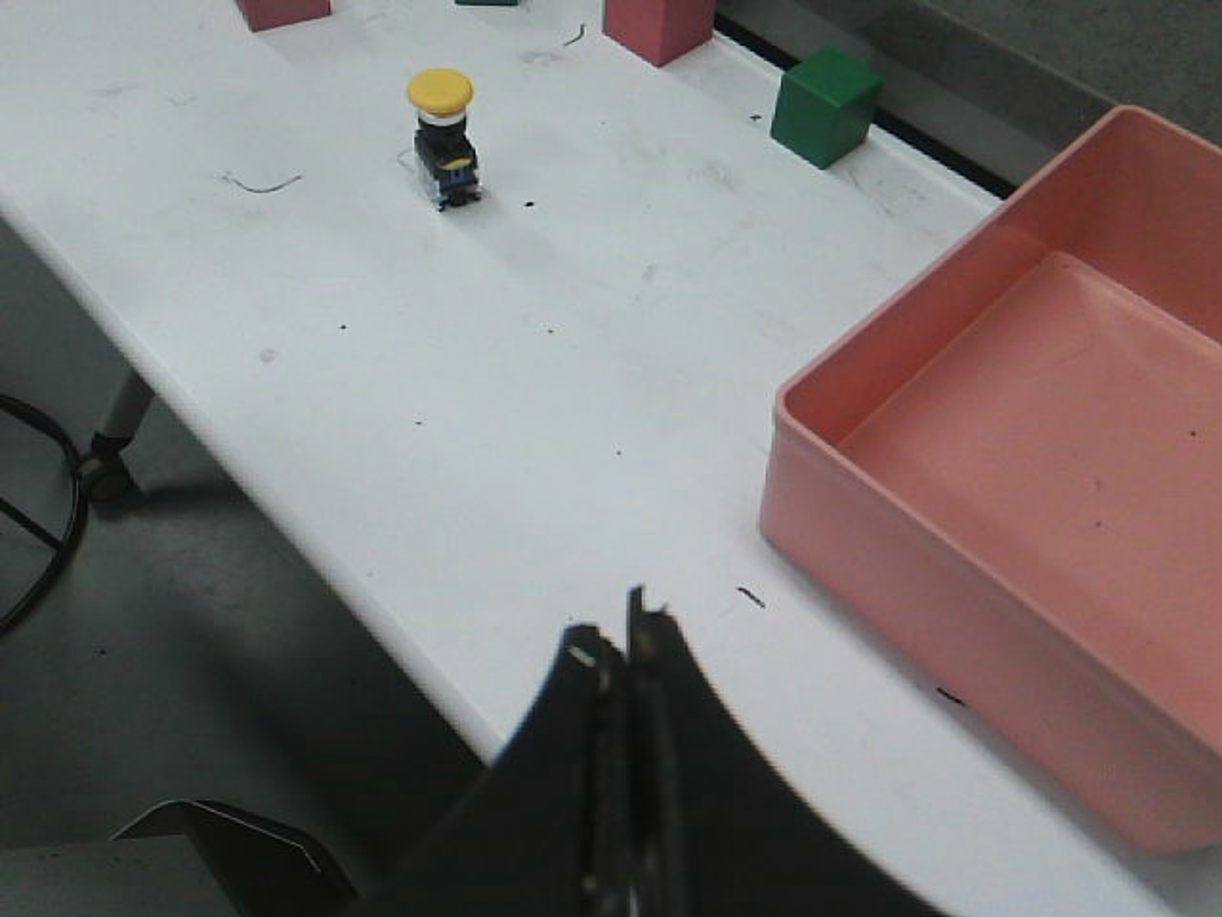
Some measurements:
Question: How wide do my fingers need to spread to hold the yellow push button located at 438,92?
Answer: roughly 3.7 cm

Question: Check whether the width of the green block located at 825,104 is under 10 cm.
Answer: yes

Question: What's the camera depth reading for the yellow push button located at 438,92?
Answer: roughly 54.0 cm

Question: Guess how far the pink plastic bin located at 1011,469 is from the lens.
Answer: roughly 49.7 cm

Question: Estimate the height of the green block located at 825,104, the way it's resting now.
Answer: roughly 5.1 cm

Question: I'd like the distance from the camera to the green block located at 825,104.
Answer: roughly 60.1 cm

